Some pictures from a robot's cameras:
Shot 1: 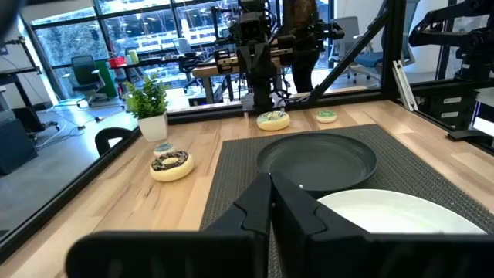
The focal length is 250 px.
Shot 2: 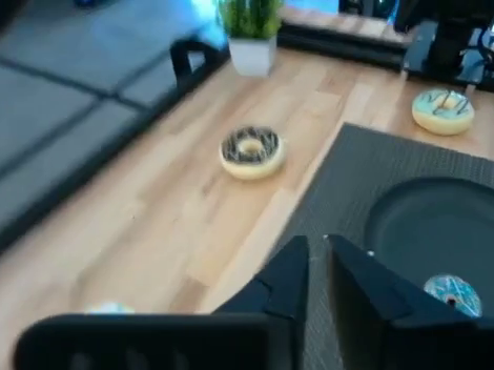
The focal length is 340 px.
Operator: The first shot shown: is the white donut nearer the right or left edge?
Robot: left
